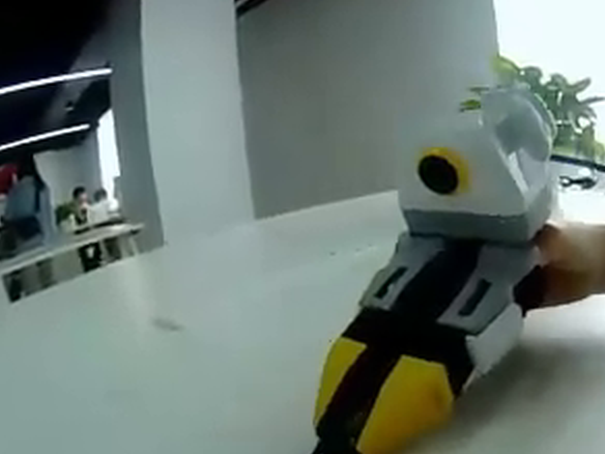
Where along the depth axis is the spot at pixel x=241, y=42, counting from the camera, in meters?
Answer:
Around 3.636 m
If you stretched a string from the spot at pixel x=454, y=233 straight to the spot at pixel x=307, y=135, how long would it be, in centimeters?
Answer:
Around 312.7 cm
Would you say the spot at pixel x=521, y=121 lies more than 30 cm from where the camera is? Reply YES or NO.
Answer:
NO
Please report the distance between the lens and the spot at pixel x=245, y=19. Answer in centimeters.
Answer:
Around 356.1 cm
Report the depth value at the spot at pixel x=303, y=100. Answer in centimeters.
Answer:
Around 324.7 cm
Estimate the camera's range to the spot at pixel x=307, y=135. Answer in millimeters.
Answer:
Around 3285 mm
